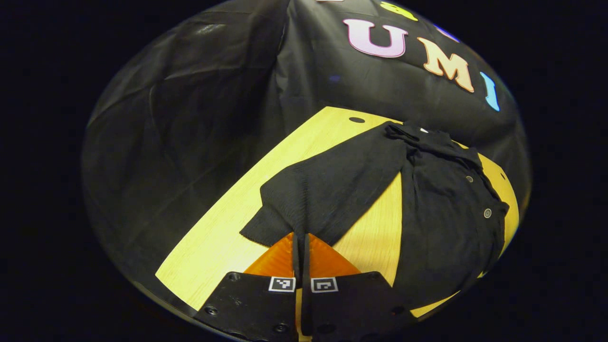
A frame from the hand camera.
Q: Which object has the greater depth, the yellow wooden table located at <223, 247> or the spot at <344, 197>?
A: The spot at <344, 197> is further.
Q: What depth does the camera see the spot at <295, 177> at? Round it.
A: Somewhere near 8 in.
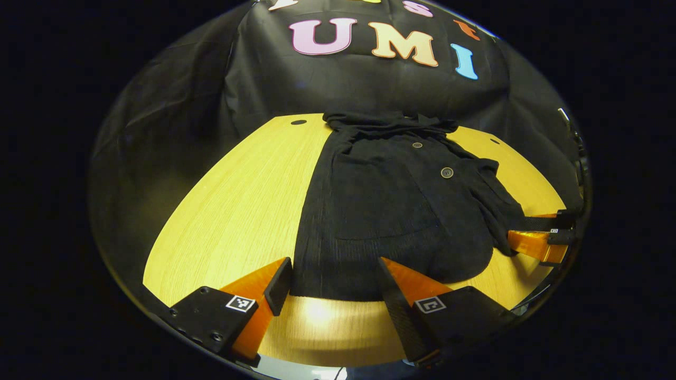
Q: Which object has the greater depth, the spot at <380, 131> or the black button-front garment located at <391, 211>?
A: The spot at <380, 131> is further.
Q: What depth does the camera see the yellow wooden table located at <237, 211> at? Round it.
A: Somewhere near 8 in.
